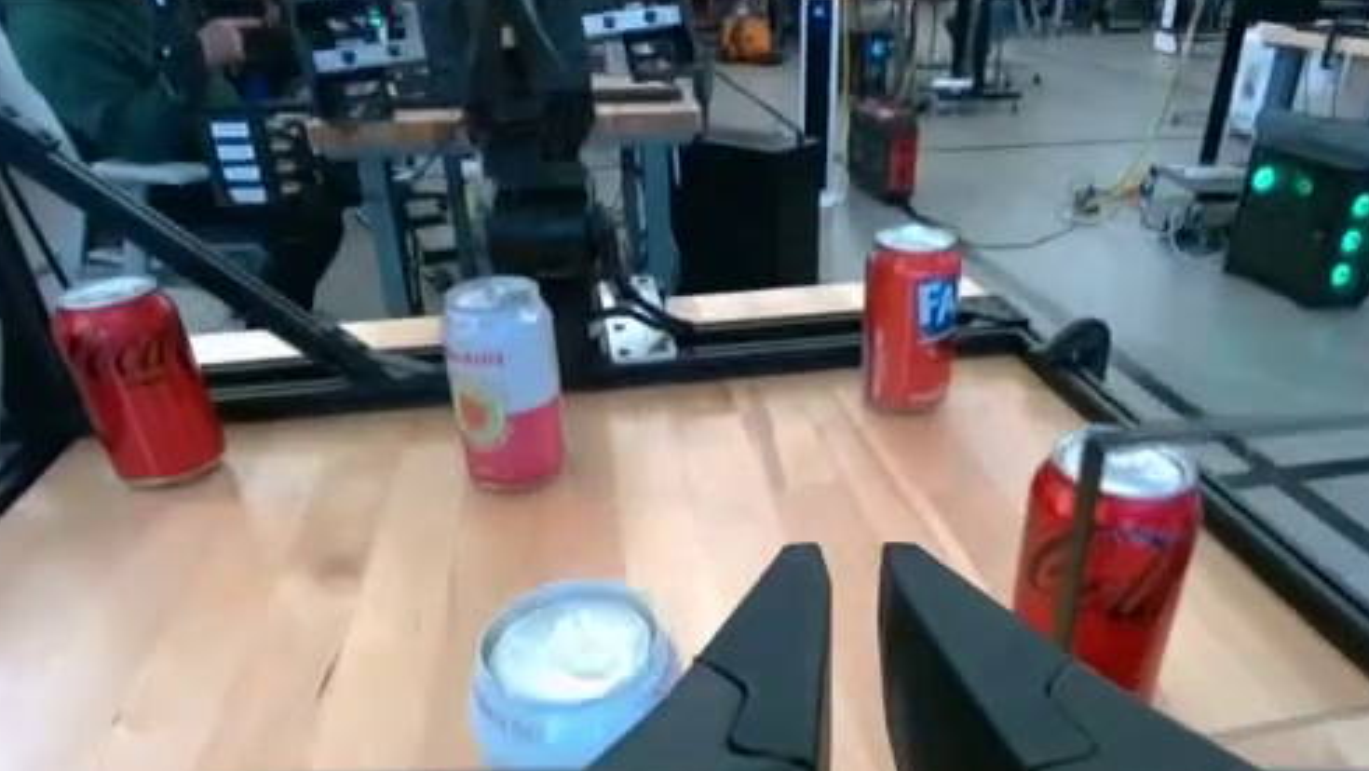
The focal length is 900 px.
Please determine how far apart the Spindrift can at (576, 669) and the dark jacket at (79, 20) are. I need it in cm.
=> 215
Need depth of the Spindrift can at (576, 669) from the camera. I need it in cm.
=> 26
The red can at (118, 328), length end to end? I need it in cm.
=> 13
